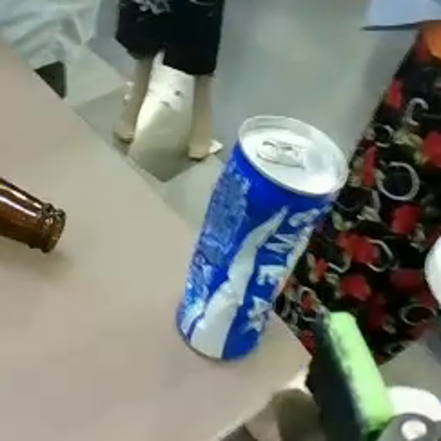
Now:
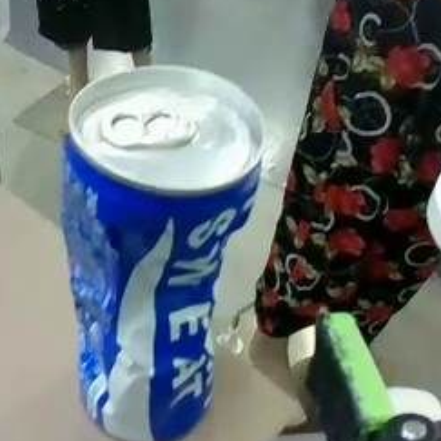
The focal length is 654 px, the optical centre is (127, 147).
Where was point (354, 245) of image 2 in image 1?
[361, 292]
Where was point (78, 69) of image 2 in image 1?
[142, 79]
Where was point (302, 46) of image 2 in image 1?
[349, 105]
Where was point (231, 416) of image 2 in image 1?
[269, 355]
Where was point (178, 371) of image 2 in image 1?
[254, 306]
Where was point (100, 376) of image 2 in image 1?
[200, 302]
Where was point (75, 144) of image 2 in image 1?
[243, 151]
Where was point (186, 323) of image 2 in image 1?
[268, 275]
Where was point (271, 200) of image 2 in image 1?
hidden
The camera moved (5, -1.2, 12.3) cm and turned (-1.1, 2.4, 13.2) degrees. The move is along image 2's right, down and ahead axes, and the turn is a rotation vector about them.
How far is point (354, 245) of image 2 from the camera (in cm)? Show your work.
Match in image 1: (361, 292)
Lens distortion: too large to triangulate
Depth ≈ 82.4 cm
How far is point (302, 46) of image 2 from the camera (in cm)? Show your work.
Match in image 1: (349, 105)
Lens distortion: too large to triangulate
Depth ≈ 228.8 cm
